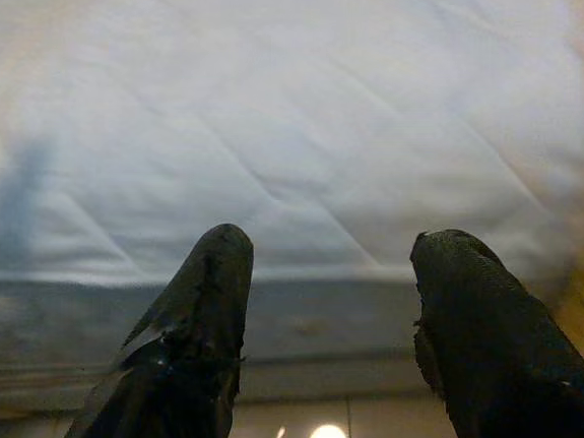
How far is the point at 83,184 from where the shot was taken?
32.5 centimetres

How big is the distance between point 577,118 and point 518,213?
7.4cm

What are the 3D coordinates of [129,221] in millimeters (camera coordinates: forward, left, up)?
(317, 124, -2)

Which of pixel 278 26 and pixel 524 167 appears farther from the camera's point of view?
pixel 278 26

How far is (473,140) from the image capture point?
11.13 inches

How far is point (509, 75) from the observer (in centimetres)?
28.8

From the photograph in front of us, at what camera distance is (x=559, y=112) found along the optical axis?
0.27 metres

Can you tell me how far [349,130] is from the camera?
0.30 meters

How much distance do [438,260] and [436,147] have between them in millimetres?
220

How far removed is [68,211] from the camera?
0.33 meters

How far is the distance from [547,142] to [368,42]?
0.511ft

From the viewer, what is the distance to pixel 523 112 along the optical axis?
0.915ft

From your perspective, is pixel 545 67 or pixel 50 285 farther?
pixel 50 285

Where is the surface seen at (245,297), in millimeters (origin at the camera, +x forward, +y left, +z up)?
(92, 10, -17)

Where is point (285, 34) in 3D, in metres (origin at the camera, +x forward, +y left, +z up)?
(0.355, 0.005, 0.161)

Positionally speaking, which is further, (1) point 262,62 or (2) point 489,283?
(1) point 262,62

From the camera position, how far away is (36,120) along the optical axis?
354 mm

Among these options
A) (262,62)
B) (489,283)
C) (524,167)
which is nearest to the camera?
(489,283)

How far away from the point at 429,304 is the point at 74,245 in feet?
1.02

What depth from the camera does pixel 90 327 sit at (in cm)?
41.7

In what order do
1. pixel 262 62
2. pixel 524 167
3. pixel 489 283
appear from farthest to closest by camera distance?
pixel 262 62 > pixel 524 167 > pixel 489 283

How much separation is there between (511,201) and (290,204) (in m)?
0.16

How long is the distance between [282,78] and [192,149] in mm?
91
